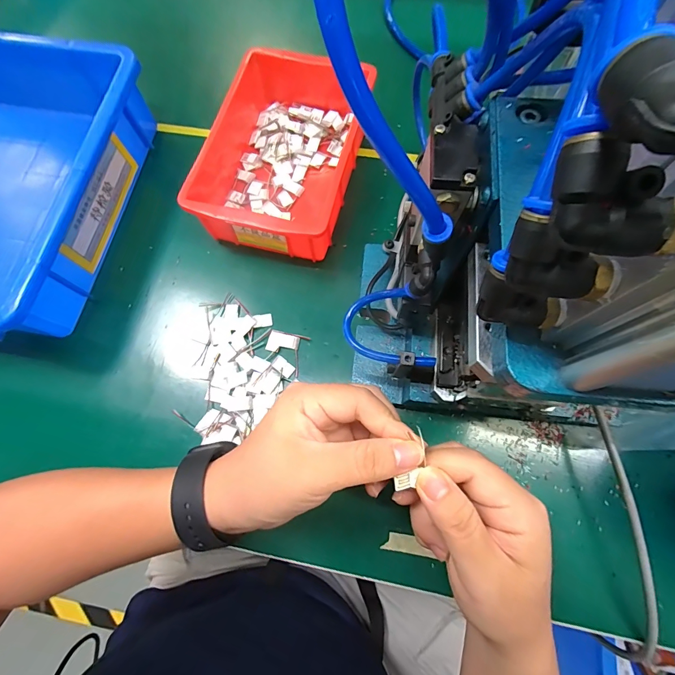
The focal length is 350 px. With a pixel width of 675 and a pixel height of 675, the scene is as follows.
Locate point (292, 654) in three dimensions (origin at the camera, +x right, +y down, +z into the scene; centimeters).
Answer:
(-3.9, 27.6, 30.5)

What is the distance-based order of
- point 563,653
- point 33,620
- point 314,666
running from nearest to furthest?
point 314,666, point 563,653, point 33,620

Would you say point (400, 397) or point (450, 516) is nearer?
point (450, 516)

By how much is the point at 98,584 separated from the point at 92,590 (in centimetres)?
1.6

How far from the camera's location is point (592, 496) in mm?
277

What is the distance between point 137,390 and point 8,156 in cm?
32.7

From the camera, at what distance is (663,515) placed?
0.873ft

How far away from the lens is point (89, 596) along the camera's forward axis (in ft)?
2.957

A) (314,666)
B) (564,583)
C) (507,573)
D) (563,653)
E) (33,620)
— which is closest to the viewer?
(507,573)

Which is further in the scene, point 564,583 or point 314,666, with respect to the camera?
point 314,666

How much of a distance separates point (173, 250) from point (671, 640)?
0.512 m

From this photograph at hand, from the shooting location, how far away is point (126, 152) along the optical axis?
352 mm

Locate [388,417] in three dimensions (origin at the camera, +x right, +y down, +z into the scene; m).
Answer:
(0.030, 0.047, 0.204)

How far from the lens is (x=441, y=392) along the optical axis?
25.8cm

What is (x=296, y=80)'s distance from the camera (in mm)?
381

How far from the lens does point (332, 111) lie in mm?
384

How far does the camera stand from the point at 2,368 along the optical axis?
0.322 metres

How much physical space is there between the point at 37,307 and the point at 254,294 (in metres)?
0.169

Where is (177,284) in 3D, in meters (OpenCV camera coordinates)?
(-0.157, -0.053, 0.345)

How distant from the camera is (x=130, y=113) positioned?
343mm

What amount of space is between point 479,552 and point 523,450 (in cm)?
13.2

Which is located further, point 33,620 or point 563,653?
point 33,620

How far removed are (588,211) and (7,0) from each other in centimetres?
76.6
